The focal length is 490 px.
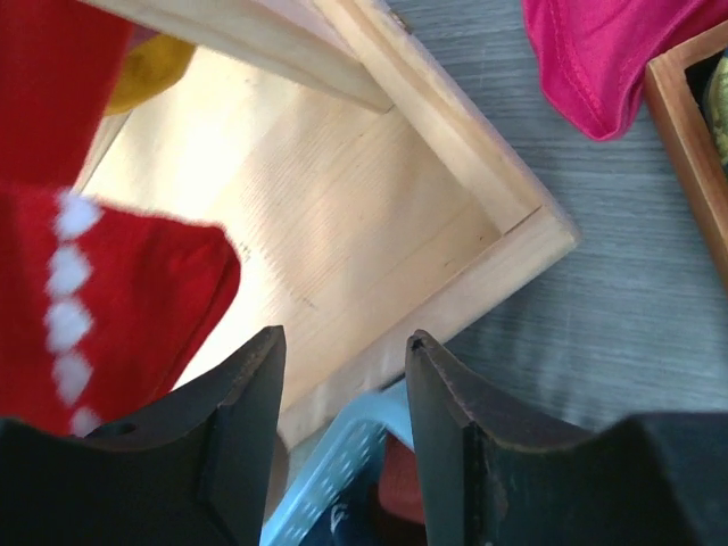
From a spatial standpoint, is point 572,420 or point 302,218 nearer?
point 572,420

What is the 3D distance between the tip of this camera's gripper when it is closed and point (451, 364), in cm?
4.7

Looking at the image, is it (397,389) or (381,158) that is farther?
(381,158)

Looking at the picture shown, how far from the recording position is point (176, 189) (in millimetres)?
287

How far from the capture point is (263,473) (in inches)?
4.22

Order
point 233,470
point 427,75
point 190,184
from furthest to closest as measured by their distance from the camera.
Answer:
point 190,184 > point 427,75 > point 233,470

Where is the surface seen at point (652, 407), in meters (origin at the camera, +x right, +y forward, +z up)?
(0.111, 0.191, -0.052)

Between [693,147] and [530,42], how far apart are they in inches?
2.90

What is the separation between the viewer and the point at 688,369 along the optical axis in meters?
0.18

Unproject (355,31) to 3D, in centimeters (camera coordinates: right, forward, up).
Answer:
(-0.3, 16.7, 8.2)

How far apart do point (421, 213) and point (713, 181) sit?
114mm

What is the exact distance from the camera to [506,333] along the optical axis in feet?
0.70

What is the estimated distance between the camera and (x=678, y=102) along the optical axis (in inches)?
5.30

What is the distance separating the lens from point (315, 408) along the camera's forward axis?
194mm

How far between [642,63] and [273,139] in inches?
6.54

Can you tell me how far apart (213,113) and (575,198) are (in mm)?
190

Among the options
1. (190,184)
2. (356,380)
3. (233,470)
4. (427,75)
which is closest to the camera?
(233,470)

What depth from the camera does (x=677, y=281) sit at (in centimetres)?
18.3

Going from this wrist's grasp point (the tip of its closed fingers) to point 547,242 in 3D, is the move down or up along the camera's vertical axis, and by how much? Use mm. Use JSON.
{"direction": "up", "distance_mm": 29}

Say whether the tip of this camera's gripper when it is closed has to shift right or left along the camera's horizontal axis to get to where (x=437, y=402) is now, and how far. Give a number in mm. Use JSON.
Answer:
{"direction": "right", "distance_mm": 21}

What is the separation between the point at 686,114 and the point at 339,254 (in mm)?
152

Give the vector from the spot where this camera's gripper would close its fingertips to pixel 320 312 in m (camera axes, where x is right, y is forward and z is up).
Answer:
(-0.016, 0.105, 0.000)

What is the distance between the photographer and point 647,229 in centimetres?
18.5

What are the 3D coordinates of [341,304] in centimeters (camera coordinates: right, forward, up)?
(-1.1, 24.8, -1.6)

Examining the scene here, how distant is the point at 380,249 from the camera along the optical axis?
235mm

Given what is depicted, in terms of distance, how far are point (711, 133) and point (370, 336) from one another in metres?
0.16

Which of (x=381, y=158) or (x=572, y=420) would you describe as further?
(x=381, y=158)
